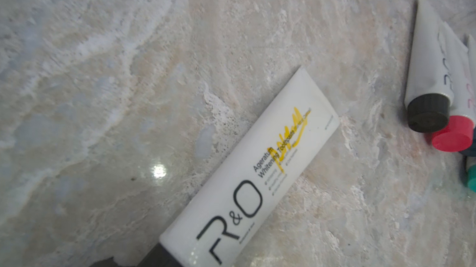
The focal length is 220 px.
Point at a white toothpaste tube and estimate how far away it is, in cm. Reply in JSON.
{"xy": [200, 246], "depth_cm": 10.5}
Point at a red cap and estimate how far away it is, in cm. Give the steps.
Pixel: (453, 139)
Edges: (452, 115), (452, 151)
Span in pixels = 151 − 115 = 36 px
Real span ≈ 3.2 cm
Depth = focal length × real span ÷ span in pixels = 220 × 3.2 ÷ 36 = 19.6 cm
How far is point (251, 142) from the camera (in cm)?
12.7
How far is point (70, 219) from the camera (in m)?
0.091
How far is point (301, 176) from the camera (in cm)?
14.4
